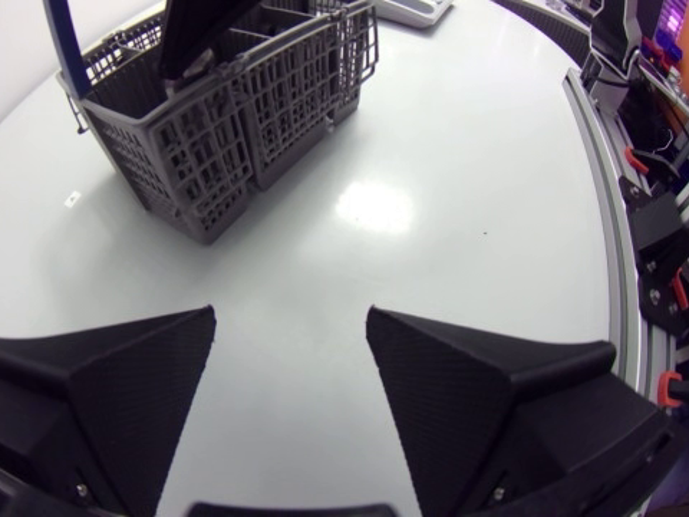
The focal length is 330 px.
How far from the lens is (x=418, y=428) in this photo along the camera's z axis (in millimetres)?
76

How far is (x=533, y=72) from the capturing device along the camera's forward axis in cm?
41.0

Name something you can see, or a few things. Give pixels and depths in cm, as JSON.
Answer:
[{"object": "basket", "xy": [233, 122], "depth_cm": 17.4}]

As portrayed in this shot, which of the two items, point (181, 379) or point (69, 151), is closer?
point (181, 379)

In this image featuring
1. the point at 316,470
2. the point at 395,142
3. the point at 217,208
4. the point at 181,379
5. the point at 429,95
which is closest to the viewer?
the point at 181,379

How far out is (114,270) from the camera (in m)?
0.199

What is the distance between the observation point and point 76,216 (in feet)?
0.710

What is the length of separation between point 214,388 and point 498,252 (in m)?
0.224

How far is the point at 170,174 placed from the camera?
0.500 ft

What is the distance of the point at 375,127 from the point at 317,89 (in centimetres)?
8.3

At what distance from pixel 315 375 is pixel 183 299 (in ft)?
0.329

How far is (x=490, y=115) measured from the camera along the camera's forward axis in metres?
0.324

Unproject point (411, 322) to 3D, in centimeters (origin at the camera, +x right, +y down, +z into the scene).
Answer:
(1.8, 1.7, 8.4)

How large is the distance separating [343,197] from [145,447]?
22.0 centimetres

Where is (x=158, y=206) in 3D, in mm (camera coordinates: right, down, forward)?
(-132, -37, 203)

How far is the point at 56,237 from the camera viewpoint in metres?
0.204

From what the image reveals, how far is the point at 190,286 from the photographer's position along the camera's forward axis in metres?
0.202

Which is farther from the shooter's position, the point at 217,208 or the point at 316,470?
the point at 217,208
